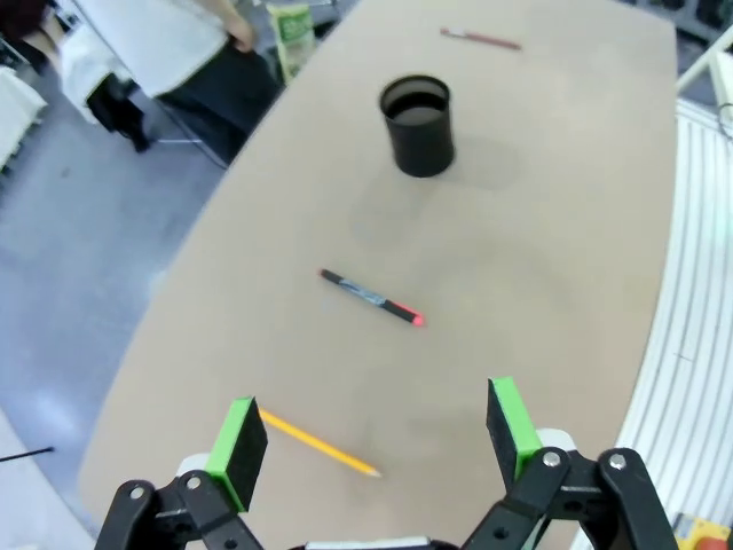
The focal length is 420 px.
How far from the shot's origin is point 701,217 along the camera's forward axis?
0.540 m

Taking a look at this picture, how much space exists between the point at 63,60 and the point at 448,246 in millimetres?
2144

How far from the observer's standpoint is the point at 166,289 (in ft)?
1.768

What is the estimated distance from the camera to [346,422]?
16.89 inches

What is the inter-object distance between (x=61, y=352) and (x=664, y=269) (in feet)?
8.044

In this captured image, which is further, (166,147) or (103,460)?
(166,147)

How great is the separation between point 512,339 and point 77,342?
6.983 feet

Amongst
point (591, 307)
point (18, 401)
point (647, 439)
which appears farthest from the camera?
point (18, 401)

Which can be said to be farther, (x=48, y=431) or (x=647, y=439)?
(x=48, y=431)

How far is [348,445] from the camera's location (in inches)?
16.53

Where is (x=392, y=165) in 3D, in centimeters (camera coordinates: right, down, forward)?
(3.0, -15.5, 53.0)

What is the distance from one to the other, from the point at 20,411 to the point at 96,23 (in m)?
2.171

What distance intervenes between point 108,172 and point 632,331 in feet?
8.763

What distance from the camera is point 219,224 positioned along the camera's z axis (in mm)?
557

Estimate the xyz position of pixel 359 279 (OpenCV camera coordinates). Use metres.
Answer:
(-0.012, -0.005, 0.484)

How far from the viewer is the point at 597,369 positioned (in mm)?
390

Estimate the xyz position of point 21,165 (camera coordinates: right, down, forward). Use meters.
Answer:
(-3.022, -1.024, 2.578)

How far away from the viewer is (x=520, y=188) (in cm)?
48.1

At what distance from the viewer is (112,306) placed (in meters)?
1.763

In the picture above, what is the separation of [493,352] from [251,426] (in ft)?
1.105

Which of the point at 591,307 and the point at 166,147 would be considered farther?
the point at 166,147

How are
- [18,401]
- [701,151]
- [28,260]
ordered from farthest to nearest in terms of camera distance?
[28,260]
[18,401]
[701,151]

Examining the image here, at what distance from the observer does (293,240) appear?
0.522 meters
